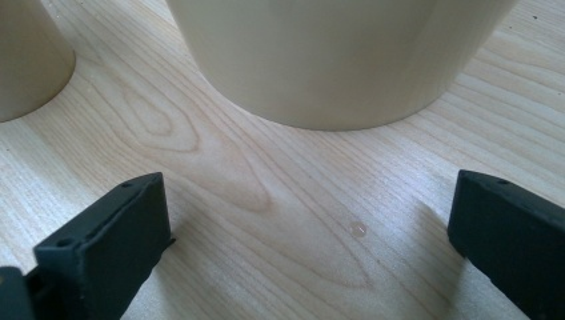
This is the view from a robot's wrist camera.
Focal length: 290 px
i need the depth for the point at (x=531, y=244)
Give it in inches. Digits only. 2.4
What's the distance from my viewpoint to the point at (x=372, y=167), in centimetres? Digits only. 10.7
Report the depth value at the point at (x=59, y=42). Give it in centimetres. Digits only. 12.2
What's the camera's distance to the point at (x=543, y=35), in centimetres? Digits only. 13.9
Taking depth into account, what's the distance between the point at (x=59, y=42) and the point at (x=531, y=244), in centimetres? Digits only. 17.4
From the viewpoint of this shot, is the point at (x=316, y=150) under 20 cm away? yes
